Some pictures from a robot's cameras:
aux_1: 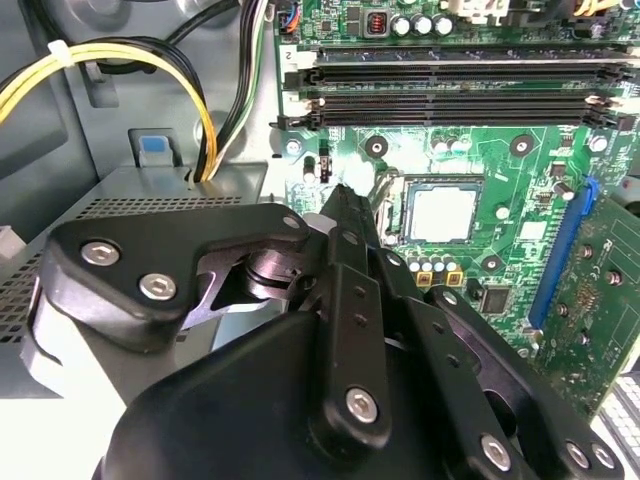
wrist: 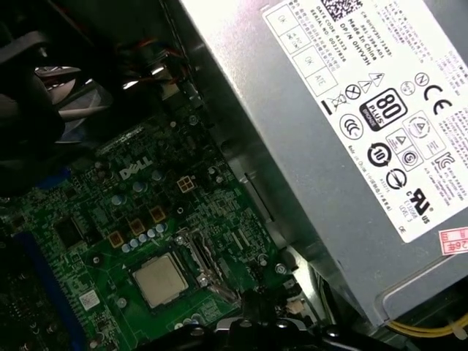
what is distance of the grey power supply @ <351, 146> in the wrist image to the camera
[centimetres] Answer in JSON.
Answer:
{"answer_cm": 8.2}
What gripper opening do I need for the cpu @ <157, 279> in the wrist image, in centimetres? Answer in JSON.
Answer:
{"answer_cm": 3.3}
